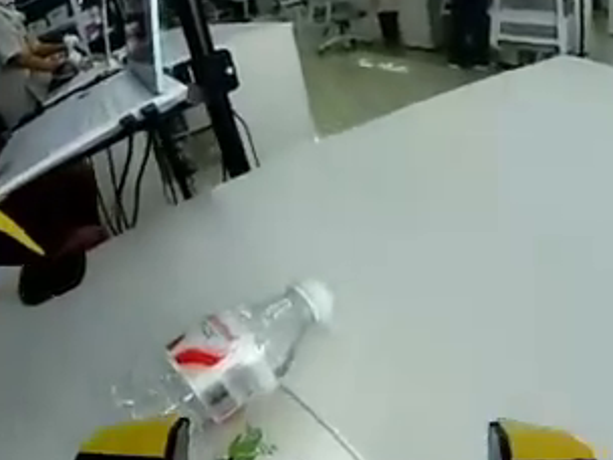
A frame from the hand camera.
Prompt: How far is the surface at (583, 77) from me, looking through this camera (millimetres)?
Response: 661 millimetres.

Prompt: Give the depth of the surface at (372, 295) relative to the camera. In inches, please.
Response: 13.0 inches.

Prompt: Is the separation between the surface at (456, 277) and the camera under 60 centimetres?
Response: Yes.

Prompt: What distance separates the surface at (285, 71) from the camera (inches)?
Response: 73.1 inches.

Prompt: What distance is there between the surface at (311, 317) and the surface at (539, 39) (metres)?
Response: 2.581 metres.

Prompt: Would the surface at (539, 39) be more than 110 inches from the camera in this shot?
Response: No.

